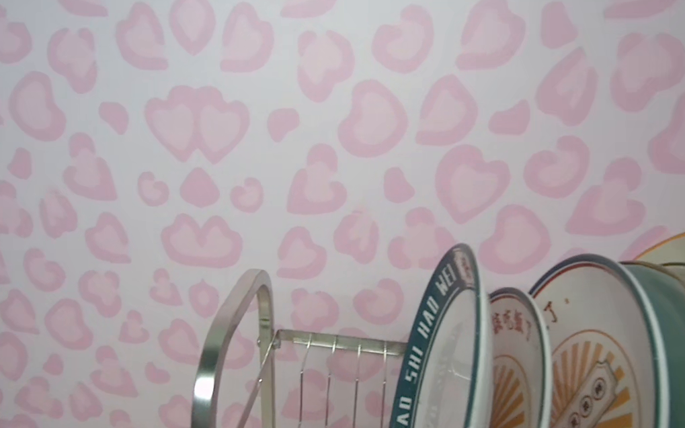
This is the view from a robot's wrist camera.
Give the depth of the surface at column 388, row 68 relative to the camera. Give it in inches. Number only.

19.0

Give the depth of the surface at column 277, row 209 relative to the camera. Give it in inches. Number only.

20.5

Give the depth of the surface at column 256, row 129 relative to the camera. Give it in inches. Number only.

19.8

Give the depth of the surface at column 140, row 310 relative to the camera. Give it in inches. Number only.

22.0

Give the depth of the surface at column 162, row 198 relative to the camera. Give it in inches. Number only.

20.7

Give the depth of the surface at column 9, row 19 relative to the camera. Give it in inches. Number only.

19.4

